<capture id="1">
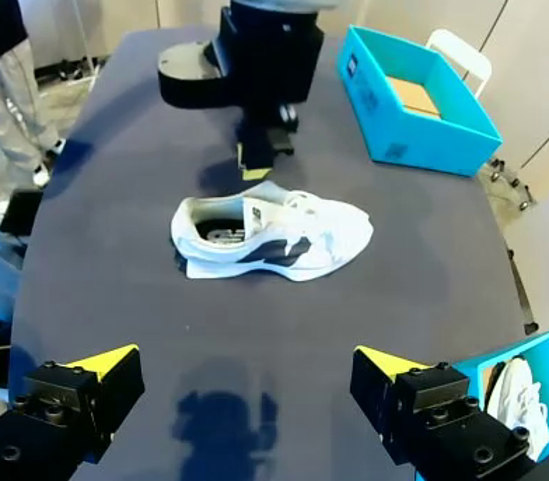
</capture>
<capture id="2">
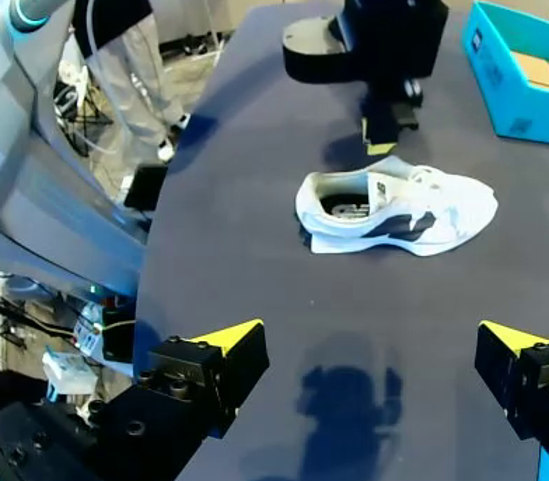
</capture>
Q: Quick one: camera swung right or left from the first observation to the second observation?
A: Left
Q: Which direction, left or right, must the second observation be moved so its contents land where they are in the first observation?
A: Left
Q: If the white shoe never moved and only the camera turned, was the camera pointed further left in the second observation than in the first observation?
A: Yes
